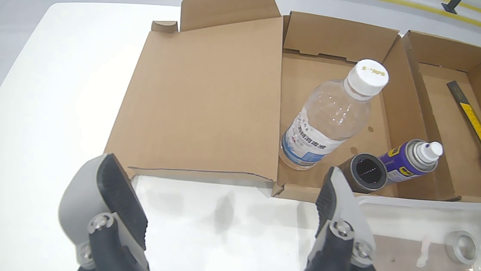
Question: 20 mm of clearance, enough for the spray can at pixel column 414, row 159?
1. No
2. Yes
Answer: 1

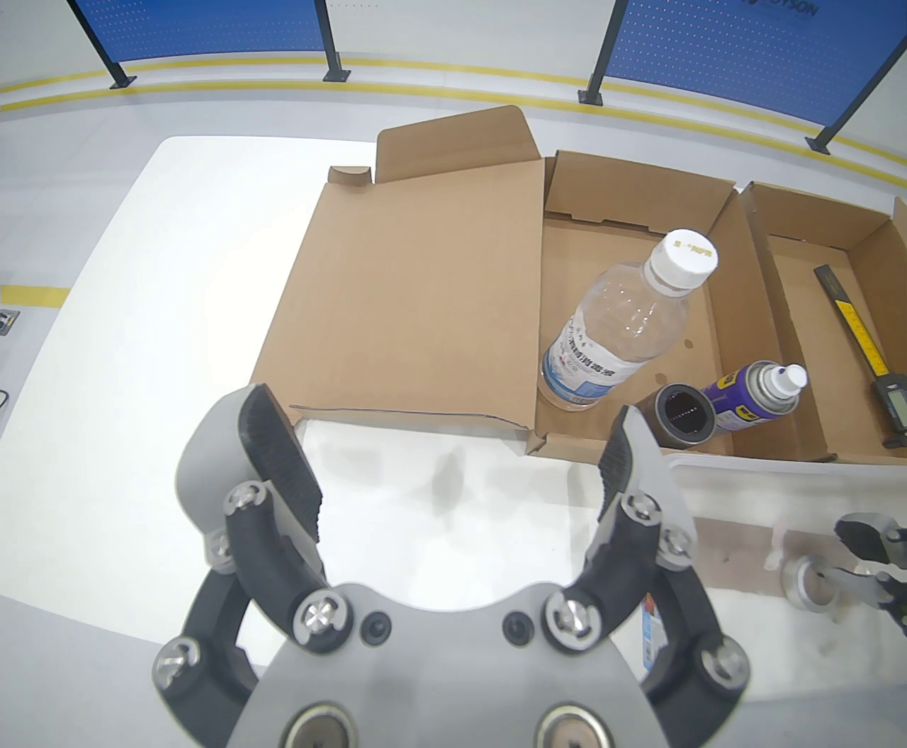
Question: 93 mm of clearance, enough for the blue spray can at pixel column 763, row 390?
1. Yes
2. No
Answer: 1

